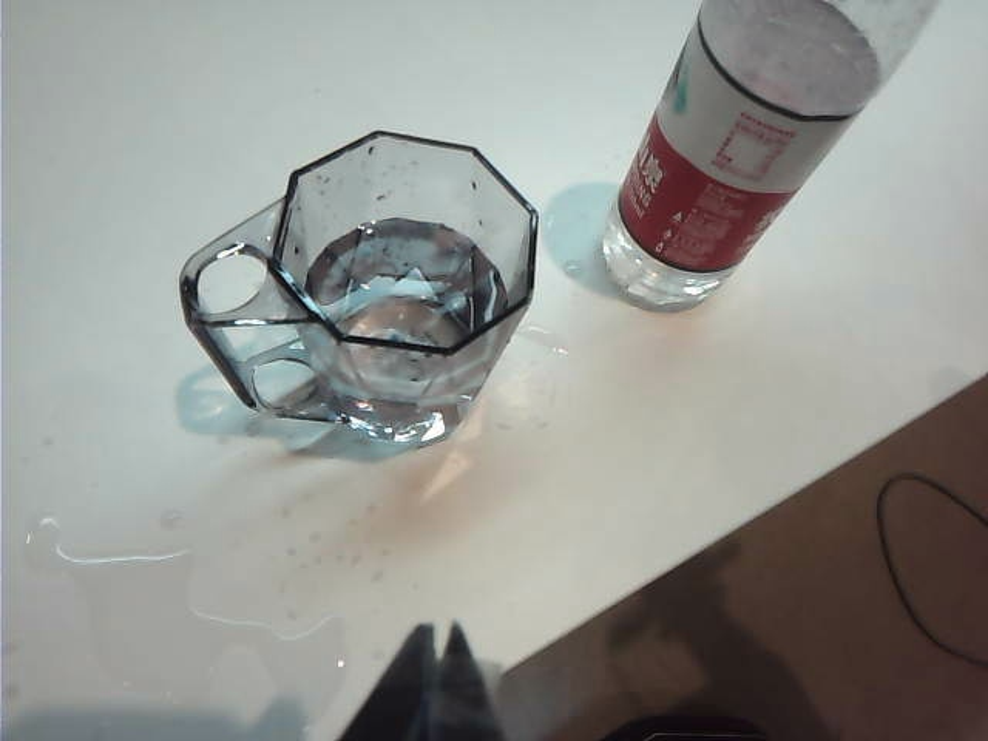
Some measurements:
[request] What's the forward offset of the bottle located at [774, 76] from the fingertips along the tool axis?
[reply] 17.9 cm
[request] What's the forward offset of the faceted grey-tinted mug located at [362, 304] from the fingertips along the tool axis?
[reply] 20.5 cm
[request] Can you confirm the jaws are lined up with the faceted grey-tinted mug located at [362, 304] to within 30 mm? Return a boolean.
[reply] false
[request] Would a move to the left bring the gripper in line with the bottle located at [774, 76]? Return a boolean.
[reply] false
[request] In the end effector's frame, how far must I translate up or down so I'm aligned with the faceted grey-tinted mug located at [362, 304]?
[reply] 3.8 cm down
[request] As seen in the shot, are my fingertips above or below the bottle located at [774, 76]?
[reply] below
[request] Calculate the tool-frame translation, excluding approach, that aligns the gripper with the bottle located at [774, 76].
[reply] 9.3 cm right / 5.3 cm up
